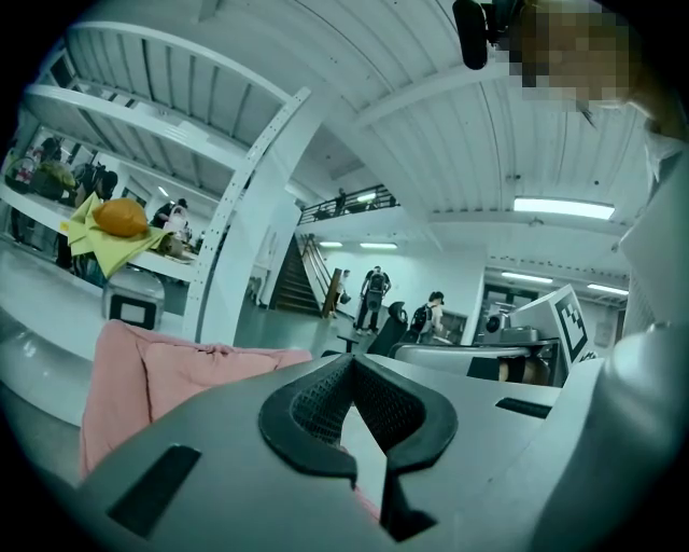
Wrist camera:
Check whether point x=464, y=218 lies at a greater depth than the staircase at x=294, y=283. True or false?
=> False
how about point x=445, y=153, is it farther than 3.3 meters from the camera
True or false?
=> False
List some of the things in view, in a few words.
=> Shelving, stairs, people, ceiling lights, pink fabric, yellow cloth
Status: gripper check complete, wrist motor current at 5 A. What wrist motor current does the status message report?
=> 5 A
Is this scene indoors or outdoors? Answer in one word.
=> Indoors
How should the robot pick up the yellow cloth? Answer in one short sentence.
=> Move the orange object resting on it first, then pinch the cloth gently by an edge.
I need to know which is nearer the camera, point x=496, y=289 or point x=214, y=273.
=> point x=214, y=273
